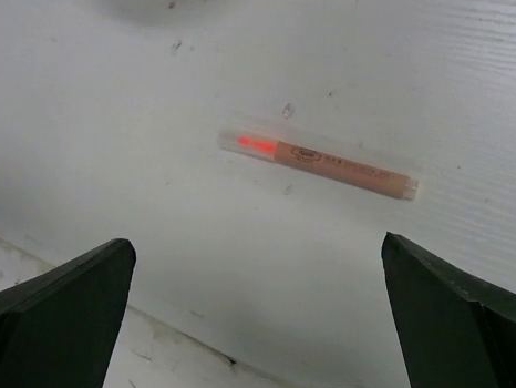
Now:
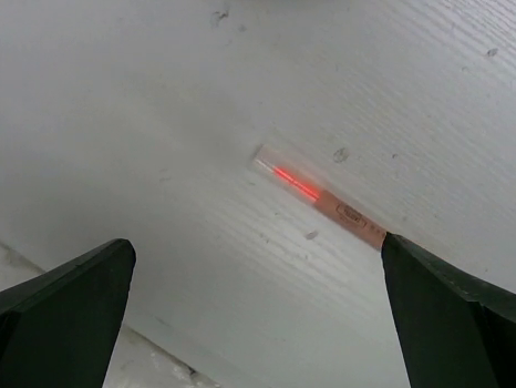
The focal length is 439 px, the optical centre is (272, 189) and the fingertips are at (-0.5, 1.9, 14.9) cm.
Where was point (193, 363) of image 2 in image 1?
[230, 352]
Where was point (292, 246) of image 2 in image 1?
[276, 208]
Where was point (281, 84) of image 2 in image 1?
[227, 75]
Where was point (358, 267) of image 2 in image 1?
[333, 207]
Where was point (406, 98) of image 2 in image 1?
[323, 44]
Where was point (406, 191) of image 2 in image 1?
[351, 118]
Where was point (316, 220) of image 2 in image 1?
[286, 174]
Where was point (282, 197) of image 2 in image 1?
[254, 164]
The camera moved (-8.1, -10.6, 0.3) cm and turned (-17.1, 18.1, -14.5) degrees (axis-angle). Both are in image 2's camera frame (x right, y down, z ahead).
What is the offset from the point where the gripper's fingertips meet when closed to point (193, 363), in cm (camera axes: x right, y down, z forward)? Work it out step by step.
Match in image 1: (230, 352)
Lens distortion: small
Corrected for the turn = (230, 352) rotated by (17.1, -18.1, 14.5) degrees = (63, 189)
Shift in y = 189 - 363 = -174 px
Pixels from centre = 189 - 189 = 0 px
Depth = (focal length * move down - pixels from centre * move ahead) / shift = (439 * (-10.6) - 0 * 0.3) / (-174) = (-4653.4 - 0) / (-174) = -4653.4 / (-174) = 26.7 cm
Right of the camera = (x - centre x) * depth / focal length = (193 - 272) * 26.7 / 439 = -4.8 cm
Down from the camera = (y - centre y) * depth / focal length = (363 - 189) * 26.7 / 439 = 10.6 cm
From the fingertips = (right, down, depth) - fingertips = (-4.8, 10.6, 26.7) - (-0.5, 1.9, 14.9) = (-4.3, 8.7, 11.8) cm
Between the fingers? no
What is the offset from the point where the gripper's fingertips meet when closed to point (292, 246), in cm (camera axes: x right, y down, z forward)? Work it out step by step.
Match in image 1: (276, 208)
Lens distortion: small
Corrected for the turn = (276, 208) rotated by (17.1, -18.1, 14.5) degrees = (143, 54)
Shift in y = 54 - 246 = -192 px
Pixels from centre = 54 - 189 = -135 px
Depth = (focal length * move down - pixels from centre * move ahead) / shift = (439 * (-10.6) - (-135) * 0.3) / (-192) = (-4653.4 - (-40.5)) / (-192) = -4612.9 / (-192) = 24.0 cm
Right of the camera = (x - centre x) * depth / focal length = (292 - 272) * 24.0 / 439 = 1.1 cm
Down from the camera = (y - centre y) * depth / focal length = (246 - 189) * 24.0 / 439 = 3.1 cm
From the fingertips = (right, down, depth) - fingertips = (1.1, 3.1, 24.0) - (-0.5, 1.9, 14.9) = (1.6, 1.2, 9.1) cm
Between the fingers? no
